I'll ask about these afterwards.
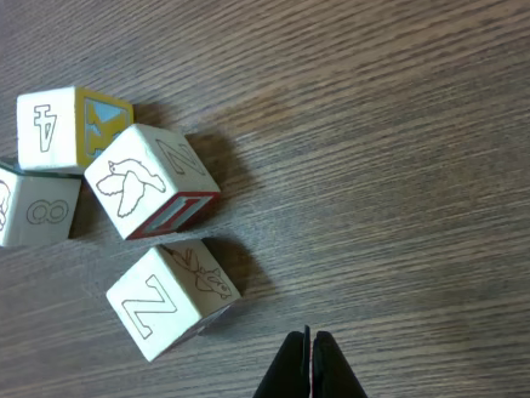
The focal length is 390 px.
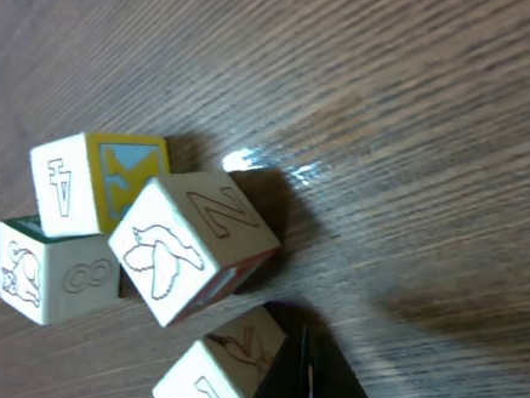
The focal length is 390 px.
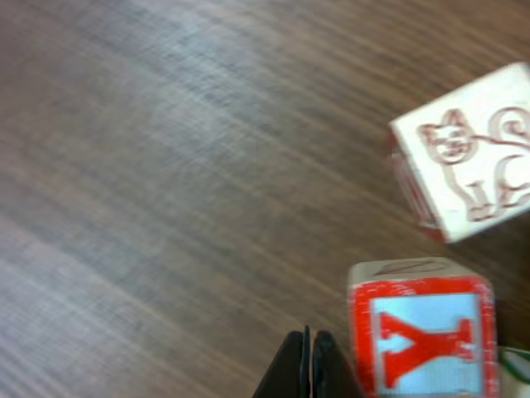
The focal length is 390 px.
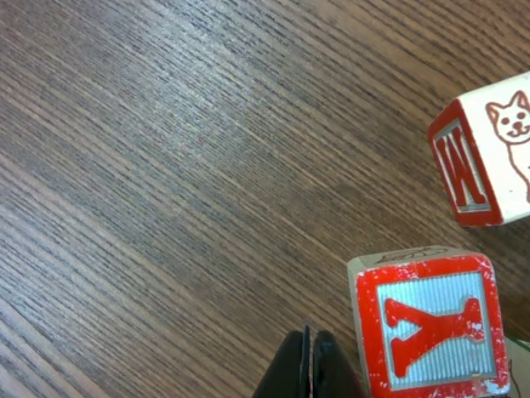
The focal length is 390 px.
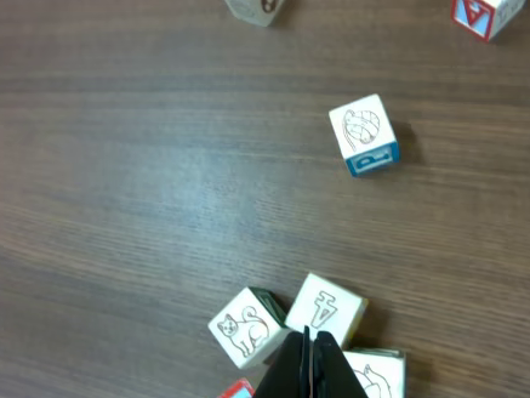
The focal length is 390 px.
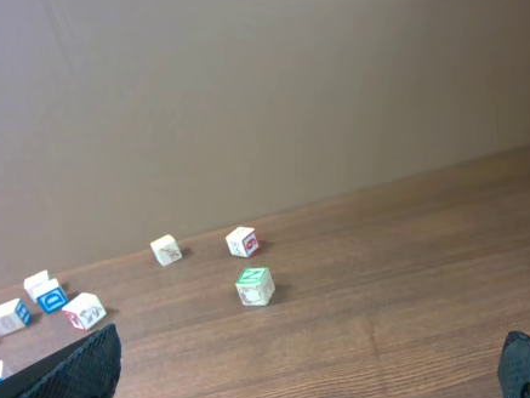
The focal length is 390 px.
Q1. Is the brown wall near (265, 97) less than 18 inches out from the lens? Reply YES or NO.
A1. NO

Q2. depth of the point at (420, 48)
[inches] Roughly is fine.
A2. 22 inches

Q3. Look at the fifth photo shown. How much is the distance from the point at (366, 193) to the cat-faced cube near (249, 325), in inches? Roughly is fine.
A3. 4 inches

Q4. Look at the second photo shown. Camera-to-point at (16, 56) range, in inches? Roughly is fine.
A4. 7 inches

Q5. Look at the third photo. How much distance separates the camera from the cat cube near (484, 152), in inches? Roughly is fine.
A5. 3 inches

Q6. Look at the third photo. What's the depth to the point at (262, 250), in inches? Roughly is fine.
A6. 5 inches

